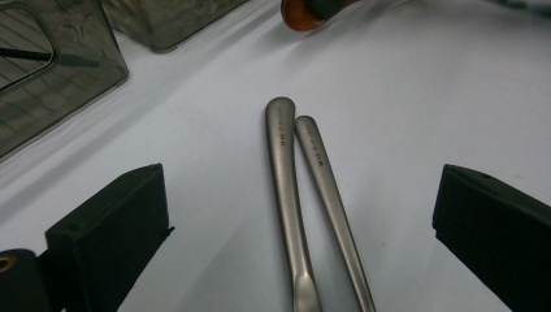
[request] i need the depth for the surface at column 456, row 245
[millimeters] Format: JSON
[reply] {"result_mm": 79}
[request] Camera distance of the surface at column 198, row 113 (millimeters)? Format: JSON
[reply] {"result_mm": 169}
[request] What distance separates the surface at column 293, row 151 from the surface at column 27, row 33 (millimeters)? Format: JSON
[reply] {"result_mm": 211}
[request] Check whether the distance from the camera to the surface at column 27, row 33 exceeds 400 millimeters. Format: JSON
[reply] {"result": false}
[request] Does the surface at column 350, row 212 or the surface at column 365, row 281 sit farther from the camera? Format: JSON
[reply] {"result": "surface at column 350, row 212"}
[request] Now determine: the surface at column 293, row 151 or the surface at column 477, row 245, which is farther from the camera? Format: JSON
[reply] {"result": "surface at column 293, row 151"}
